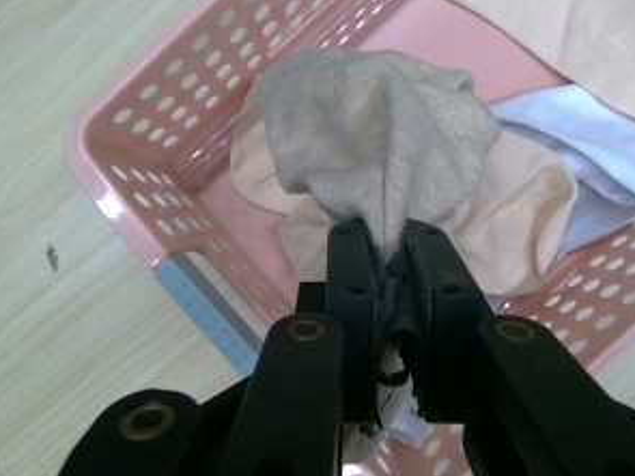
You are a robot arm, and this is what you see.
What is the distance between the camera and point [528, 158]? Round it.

22 centimetres

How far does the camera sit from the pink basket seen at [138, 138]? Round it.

22 centimetres

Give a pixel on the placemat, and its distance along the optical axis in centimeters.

can't see any placemat

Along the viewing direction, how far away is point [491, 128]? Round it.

13 centimetres

